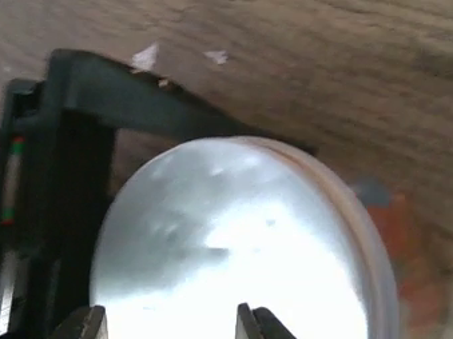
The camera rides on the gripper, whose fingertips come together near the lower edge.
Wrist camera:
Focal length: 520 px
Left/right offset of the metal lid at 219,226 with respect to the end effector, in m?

right by 0.012 meters

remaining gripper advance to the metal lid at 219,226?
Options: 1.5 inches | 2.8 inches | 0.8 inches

1.5 inches

